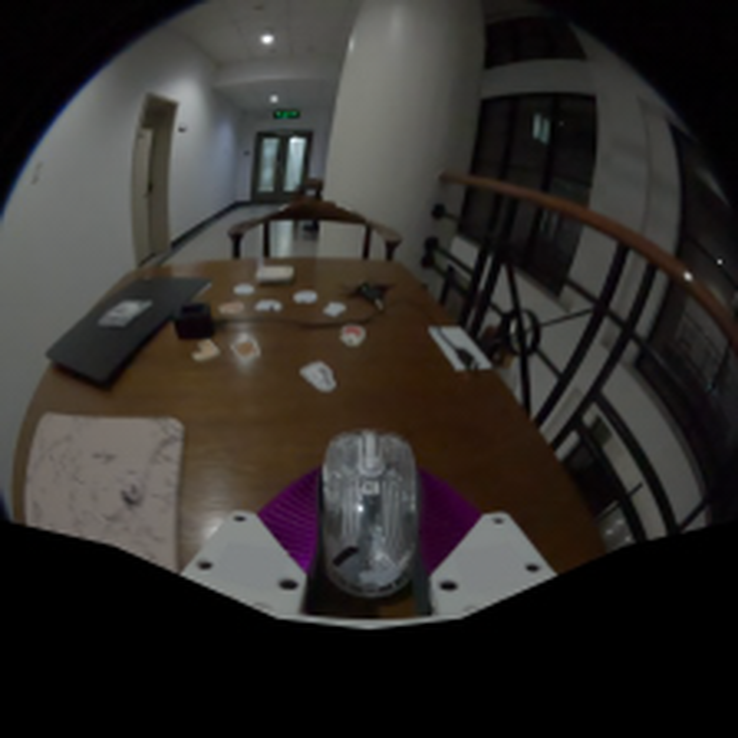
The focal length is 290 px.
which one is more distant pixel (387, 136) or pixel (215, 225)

Pixel (215, 225).

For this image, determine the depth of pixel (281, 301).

43.1 centimeters.

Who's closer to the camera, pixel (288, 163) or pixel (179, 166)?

Pixel (179, 166).

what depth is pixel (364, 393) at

29.8 centimeters.

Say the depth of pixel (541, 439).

27.6 centimeters.

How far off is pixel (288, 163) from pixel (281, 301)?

627.2 centimeters.

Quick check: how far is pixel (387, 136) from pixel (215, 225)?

405.5 centimeters.

